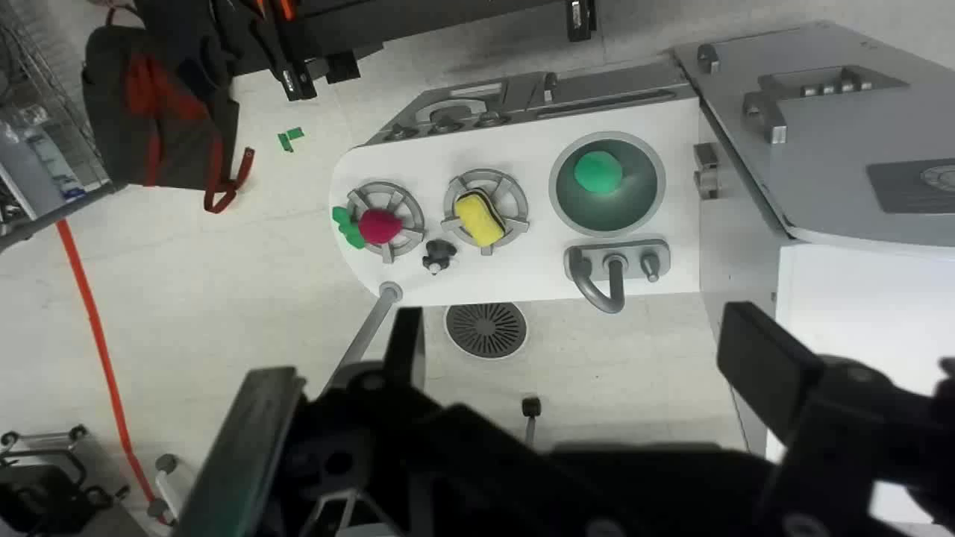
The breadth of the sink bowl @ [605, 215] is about 16.3cm.
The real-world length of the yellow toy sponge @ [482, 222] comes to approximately 8.5cm.
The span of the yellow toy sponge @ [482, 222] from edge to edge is 5.4cm.
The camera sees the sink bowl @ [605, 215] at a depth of 82.8cm.
